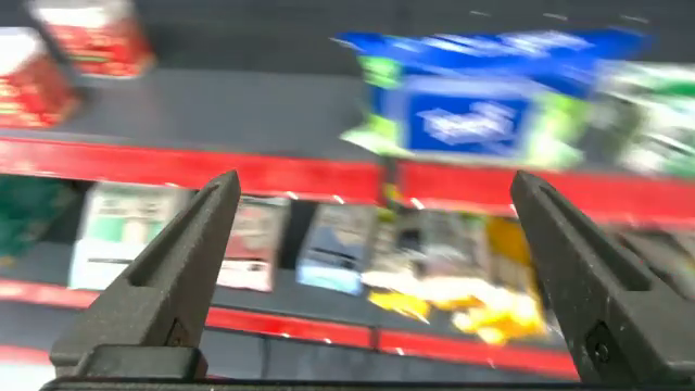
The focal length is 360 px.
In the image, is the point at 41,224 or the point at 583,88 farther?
the point at 41,224

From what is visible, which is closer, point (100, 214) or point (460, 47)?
point (460, 47)

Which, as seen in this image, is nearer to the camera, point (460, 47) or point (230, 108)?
point (460, 47)

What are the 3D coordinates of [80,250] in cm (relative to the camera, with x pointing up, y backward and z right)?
(-11.0, -74.1, -53.2)

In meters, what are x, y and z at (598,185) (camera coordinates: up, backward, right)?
(0.010, -0.305, 0.219)

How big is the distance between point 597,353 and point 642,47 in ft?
1.801

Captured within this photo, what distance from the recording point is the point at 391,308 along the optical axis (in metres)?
0.662

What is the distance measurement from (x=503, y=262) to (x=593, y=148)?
1.269ft

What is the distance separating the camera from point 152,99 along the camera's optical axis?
419 mm

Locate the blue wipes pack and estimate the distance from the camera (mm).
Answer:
[490, 103], 264 mm

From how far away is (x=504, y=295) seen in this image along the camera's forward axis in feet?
1.988

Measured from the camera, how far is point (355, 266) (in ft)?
2.221

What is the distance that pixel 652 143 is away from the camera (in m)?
0.281

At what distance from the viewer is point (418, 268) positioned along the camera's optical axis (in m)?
0.674

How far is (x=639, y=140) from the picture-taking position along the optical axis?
0.940ft

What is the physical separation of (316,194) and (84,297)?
66.6cm

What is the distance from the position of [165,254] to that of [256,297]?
0.647 meters

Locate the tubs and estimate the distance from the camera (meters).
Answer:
(93, 32), 0.406 meters

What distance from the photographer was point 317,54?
47.6 cm
